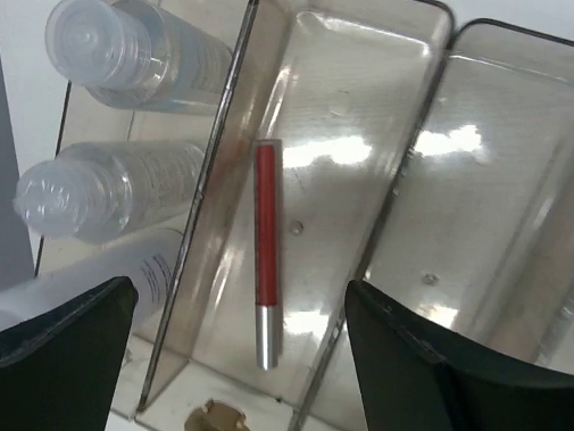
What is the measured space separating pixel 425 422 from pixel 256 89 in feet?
0.62

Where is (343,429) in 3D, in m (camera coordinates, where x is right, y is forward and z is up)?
(0.035, 0.267, -0.131)

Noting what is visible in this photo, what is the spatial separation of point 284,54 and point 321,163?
6.0 centimetres

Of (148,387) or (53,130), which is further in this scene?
(53,130)

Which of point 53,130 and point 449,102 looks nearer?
point 449,102

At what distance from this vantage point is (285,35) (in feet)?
0.77

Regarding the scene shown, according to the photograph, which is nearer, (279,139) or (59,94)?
(279,139)

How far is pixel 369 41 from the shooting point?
0.744 ft

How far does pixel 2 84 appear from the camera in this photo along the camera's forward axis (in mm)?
297

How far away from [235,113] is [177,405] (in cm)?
16.2

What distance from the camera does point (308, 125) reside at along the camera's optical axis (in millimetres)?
241

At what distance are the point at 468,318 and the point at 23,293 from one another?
8.37 inches

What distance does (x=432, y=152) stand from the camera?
9.06 inches

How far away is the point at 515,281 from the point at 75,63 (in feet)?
0.73

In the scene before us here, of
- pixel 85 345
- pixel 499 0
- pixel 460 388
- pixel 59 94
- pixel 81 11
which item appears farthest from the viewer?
pixel 59 94

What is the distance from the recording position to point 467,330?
0.24 metres

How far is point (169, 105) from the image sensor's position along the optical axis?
0.589 ft

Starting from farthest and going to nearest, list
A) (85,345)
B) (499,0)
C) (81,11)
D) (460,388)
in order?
(499,0) > (81,11) > (85,345) > (460,388)

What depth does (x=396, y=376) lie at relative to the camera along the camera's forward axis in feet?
0.32

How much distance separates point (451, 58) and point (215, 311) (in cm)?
18.9

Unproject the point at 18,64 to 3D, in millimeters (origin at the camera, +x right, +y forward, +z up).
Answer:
(-171, 275, 97)

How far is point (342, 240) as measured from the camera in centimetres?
24.6

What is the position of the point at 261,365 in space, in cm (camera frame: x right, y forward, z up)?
(-1.5, 26.1, -9.0)
